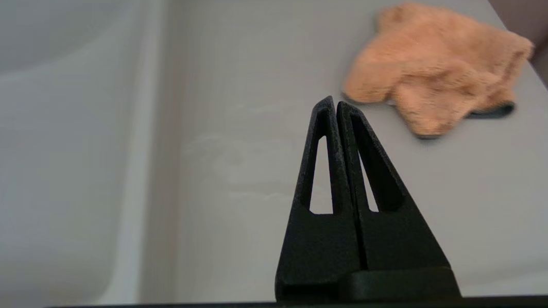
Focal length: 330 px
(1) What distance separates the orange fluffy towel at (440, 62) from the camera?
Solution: 11.7 in
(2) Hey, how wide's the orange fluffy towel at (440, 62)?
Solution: 5.8 in
